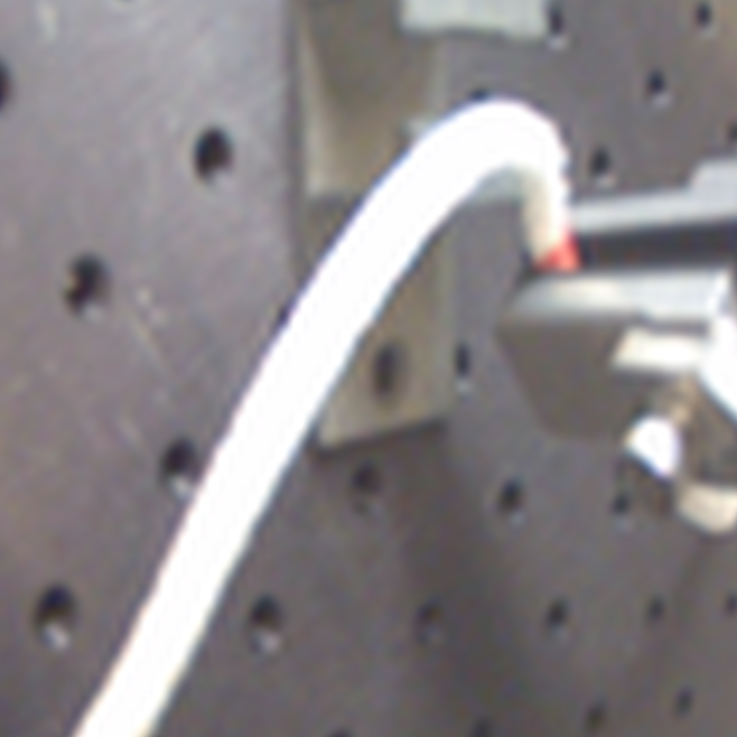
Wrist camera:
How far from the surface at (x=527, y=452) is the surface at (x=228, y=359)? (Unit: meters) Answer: 0.064 meters
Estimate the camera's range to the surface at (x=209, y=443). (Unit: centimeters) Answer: 13.9 centimeters
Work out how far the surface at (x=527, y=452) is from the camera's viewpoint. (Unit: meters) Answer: 0.179 meters
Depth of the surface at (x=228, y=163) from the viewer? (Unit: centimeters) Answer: 14.0 centimeters
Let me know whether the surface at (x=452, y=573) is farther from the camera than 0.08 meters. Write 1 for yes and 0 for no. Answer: 1
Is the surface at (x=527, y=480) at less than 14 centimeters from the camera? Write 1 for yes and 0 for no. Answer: 0
